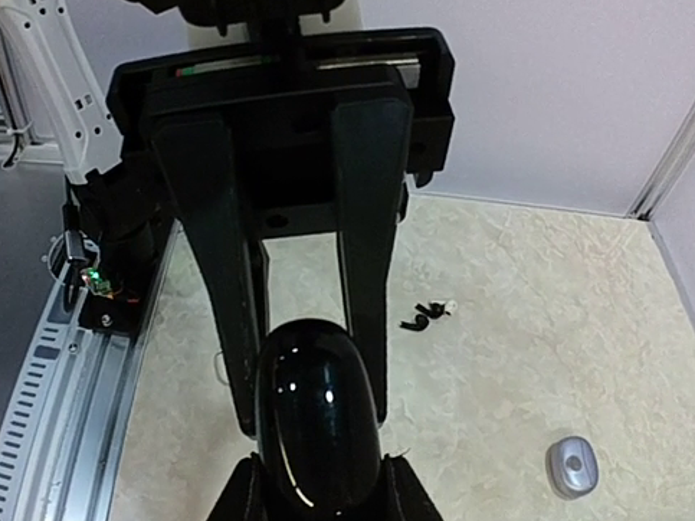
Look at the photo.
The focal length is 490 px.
How much deeper does the spot at (489, 423) sit in the image than the spot at (59, 422)?
around 2.8 inches
How much deeper does the spot at (312, 297) sit in the image than the spot at (89, 265)?
around 3.4 inches
How far from the camera would you say the spot at (124, 242) is?
around 17.7 inches
Now find how far the spot at (89, 265) is from the spot at (124, 242).
around 1.9 inches
what is distance of the spot at (111, 278) to the camera
around 18.1 inches
